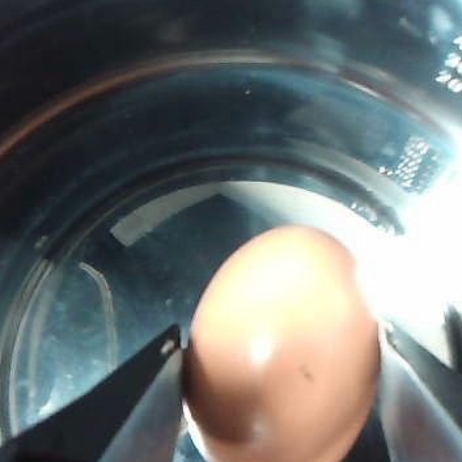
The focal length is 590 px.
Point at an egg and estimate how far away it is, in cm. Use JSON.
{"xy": [282, 355], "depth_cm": 10.9}
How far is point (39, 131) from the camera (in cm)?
16.7
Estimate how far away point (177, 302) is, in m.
0.186
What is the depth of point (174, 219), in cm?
19.3
